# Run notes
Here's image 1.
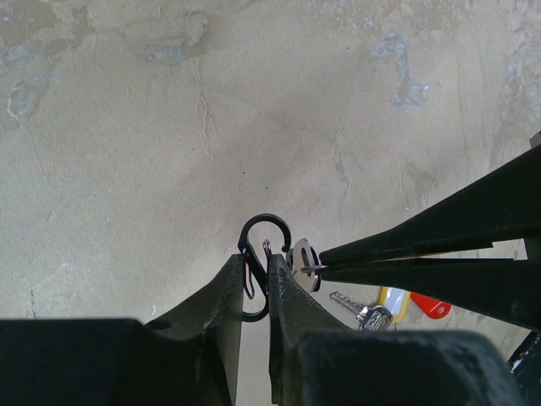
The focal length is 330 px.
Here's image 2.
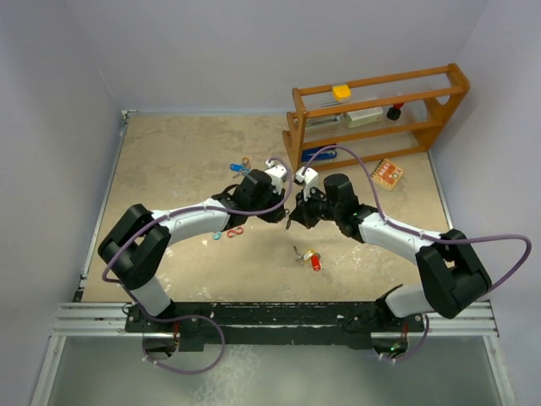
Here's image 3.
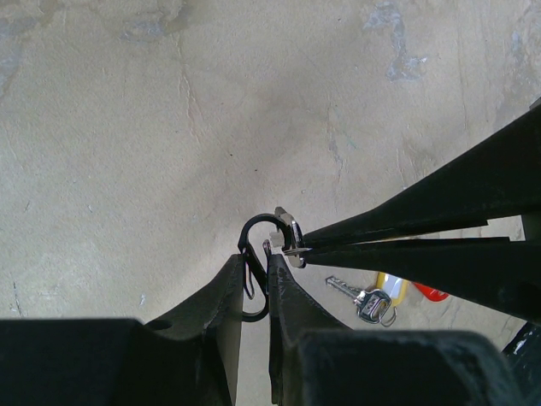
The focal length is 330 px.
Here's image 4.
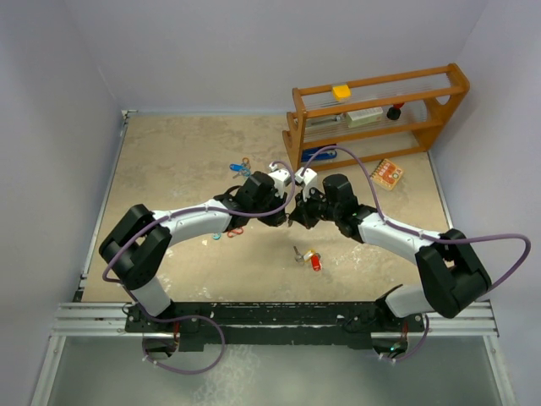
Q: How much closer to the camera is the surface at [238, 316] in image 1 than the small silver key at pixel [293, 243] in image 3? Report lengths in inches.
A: 1.2 inches
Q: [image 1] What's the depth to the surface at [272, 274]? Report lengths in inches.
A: 4.5 inches
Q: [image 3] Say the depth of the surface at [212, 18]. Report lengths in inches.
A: 7.7 inches
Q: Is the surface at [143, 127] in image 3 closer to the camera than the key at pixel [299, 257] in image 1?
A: No
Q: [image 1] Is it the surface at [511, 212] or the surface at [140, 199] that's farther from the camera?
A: The surface at [140, 199]
